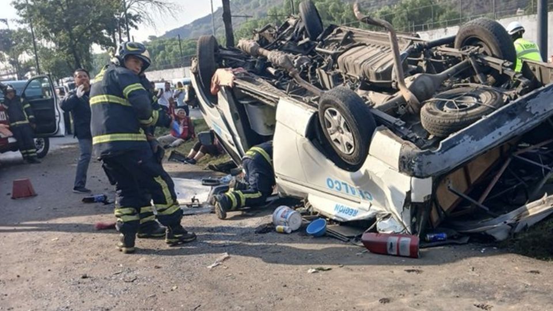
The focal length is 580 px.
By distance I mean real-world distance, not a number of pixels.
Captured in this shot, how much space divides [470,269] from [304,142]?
1852 millimetres

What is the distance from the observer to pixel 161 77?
151 feet

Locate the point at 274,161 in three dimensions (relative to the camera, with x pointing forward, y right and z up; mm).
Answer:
(5582, -19, -58)

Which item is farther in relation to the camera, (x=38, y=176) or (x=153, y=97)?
(x=38, y=176)

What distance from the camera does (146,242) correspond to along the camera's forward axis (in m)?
5.12

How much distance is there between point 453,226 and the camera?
4441mm

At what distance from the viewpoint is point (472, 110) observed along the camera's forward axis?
4.13 metres

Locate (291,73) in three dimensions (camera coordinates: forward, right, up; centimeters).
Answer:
(585, 15, 82)

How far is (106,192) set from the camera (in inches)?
298

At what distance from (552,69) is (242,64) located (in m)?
3.61

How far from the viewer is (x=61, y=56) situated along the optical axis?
2583 centimetres

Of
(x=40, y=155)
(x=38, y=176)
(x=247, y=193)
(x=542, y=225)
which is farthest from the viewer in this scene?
(x=40, y=155)

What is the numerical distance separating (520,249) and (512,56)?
186cm

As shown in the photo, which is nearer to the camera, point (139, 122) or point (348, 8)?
point (139, 122)

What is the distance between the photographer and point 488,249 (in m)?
4.07

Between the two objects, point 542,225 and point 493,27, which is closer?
point 542,225

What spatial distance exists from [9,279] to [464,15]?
22.7 meters

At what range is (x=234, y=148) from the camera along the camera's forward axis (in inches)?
269

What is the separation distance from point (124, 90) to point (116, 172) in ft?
2.34

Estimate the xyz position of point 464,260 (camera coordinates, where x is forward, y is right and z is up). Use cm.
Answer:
(390, 125, -70)

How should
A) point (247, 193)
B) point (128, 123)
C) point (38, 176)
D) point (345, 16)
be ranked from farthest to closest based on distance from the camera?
point (345, 16) > point (38, 176) > point (247, 193) > point (128, 123)

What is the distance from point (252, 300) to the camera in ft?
11.6

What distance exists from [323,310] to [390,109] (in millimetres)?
1910
